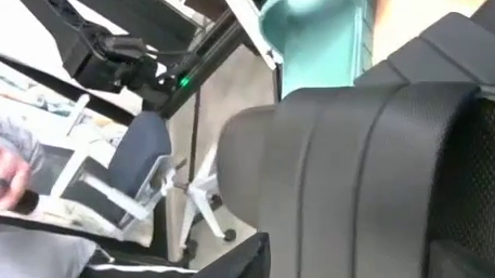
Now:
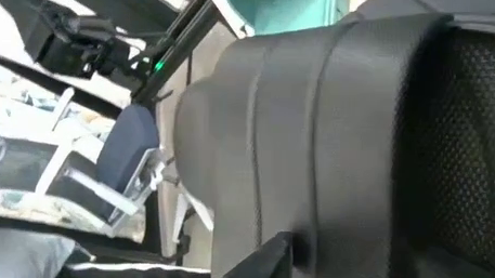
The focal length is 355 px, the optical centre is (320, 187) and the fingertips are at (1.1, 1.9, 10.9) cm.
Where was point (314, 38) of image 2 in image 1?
[367, 97]
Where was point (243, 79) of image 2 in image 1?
[299, 127]
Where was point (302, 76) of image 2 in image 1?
[354, 131]
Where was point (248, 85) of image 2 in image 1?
[302, 133]
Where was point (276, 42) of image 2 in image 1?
[334, 96]
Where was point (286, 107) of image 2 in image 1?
[337, 157]
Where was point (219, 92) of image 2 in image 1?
[275, 135]
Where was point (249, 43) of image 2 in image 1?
[309, 94]
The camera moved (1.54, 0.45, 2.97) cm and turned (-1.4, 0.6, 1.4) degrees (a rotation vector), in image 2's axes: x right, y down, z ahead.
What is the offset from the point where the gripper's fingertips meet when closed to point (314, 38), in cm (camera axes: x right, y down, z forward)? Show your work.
In image 1: (367, 97)
Lens distortion: small
Without the rotation = (367, 97) rotated by (1.4, -0.6, -1.4) degrees = (361, 87)
Disparity in y = 87 − 38 = 49 px
Pixels from centre = 87 − 187 = -100 px
Depth = (focal length × move down − pixels from centre × move ahead) ÷ disparity = (355 × 0.45 − (-100) × 2.97) ÷ 49 = (159.75 − (-297)) ÷ 49 = 456.75 ÷ 49 = 9.3 cm
Right of the camera = (x − centre x) × depth ÷ focal length = (314 − 320) × 9.3 ÷ 355 = -0.2 cm
Down from the camera = (y − centre y) × depth ÷ focal length = (38 − 187) × 9.3 ÷ 355 = -3.9 cm
From the fingertips = (right, down, depth) − fingertips = (-0.2, -3.9, 9.3) − (1.1, 1.9, 10.9) = (-1.3, -5.8, -1.6) cm
Is that point where the fingertips would close? no
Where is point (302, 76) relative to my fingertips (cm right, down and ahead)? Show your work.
In image 1: (354, 131)
Lens distortion: small
Without the rotation = (354, 131) rotated by (1.4, -0.6, -1.4) degrees = (349, 121)
Disparity in x = 349 − 302 = 47 px
Pixels from centre = 349 − 320 = 29 px
Depth = (focal length × move right − pixels from centre × move ahead) ÷ disparity = (355 × 1.54 − 29 × 2.97) ÷ 47 = (546.7 − 86.13) ÷ 47 = 460.57 ÷ 47 = 9.8 cm
Right of the camera = (x − centre x) × depth ÷ focal length = (302 − 320) × 9.8 ÷ 355 = -0.5 cm
Down from the camera = (y − centre y) × depth ÷ focal length = (76 − 187) × 9.8 ÷ 355 = -3.1 cm
From the fingertips = (right, down, depth) − fingertips = (-0.5, -3.1, 9.8) − (1.1, 1.9, 10.9) = (-1.6, -5.0, -1.1) cm
Is that point where the fingertips would close? no
